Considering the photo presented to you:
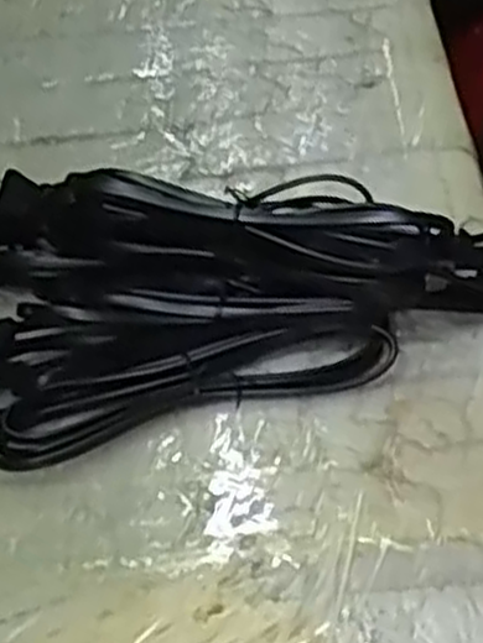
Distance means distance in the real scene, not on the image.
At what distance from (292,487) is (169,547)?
0.190ft

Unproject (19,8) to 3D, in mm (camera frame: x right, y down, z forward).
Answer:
(-156, -222, 728)

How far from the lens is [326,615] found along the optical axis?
38.1 cm

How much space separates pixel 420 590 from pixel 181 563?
0.098 m

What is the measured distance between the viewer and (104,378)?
1.534ft

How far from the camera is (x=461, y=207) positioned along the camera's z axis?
1.787ft

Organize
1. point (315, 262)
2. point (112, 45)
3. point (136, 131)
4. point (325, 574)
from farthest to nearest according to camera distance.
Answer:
1. point (112, 45)
2. point (136, 131)
3. point (315, 262)
4. point (325, 574)

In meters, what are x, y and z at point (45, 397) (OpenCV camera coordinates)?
(-0.089, 0.035, 0.463)

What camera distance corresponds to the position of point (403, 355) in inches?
18.63

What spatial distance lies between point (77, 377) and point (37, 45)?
12.30 inches

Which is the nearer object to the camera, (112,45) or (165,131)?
(165,131)

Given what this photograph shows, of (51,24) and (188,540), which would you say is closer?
(188,540)

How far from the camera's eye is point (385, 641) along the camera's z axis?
37.3cm

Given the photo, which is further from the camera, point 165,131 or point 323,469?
point 165,131

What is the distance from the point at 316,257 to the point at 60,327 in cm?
12.8

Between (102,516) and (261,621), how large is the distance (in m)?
0.091

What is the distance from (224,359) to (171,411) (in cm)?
3.5

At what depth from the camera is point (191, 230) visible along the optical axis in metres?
0.465

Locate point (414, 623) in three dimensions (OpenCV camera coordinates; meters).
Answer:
(0.067, 0.118, 0.376)

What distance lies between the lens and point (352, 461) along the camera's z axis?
1.421ft

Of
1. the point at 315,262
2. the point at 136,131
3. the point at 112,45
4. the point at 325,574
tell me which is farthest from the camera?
the point at 112,45

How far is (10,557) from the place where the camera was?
1.371 ft

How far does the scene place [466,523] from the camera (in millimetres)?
404
